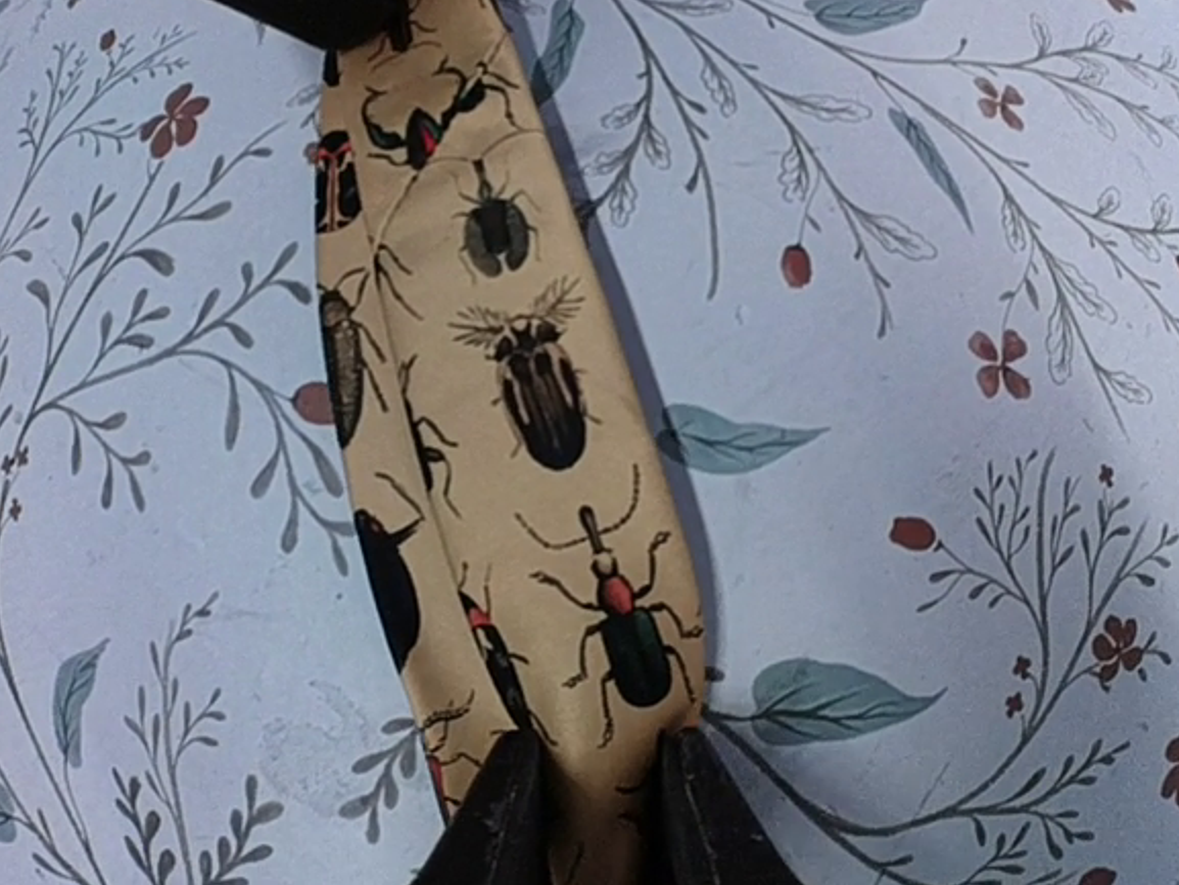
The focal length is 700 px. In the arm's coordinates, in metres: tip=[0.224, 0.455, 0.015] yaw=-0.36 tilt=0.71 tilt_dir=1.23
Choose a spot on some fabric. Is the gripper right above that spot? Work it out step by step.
Fabric: pixel (522, 536)
Where the gripper would land: (601, 756)
Offset right in the image: about -0.010 m
Offset up in the image: about 0.033 m
Image right, in the arm's axes = (cos(yaw), sin(yaw)) = (cos(-0.36), sin(-0.36)) = (0.936, -0.352)
Image up, in the arm's axes = (-sin(yaw), cos(yaw)) = (0.352, 0.936)
Move = offset right * image right + offset up * image up = -0.010 * (0.936, -0.352) + 0.033 * (0.352, 0.936) = (0.002, 0.034) m
Target = tip + move = (0.224, 0.455) + (0.002, 0.034) = (0.226, 0.489) m
Length of the move = sqrt(0.002^2 + 0.034^2) = 0.034 m
Lined up (within 0.02 m)? 0.034 >= 0.02, so no
